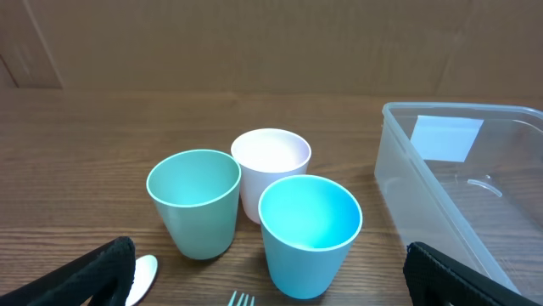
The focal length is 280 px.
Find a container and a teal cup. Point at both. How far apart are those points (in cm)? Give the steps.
Container: at (459, 167), depth ~ 36.7 cm
Teal cup: at (193, 179), depth ~ 27.6 cm
Gap in the image plane ~ 33.1 cm
Depth gap = 36.7 - 27.6 = 9.1 cm
Straight-line distance = sqrt(gap in the image plane**2 + depth gap**2) = sqrt(33.1**2 + 9.1**2) = 34.3 cm
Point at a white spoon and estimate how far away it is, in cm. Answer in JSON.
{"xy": [146, 263], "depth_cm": 25.0}
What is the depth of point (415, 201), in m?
0.258
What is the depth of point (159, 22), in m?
0.506
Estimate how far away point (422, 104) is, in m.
0.328
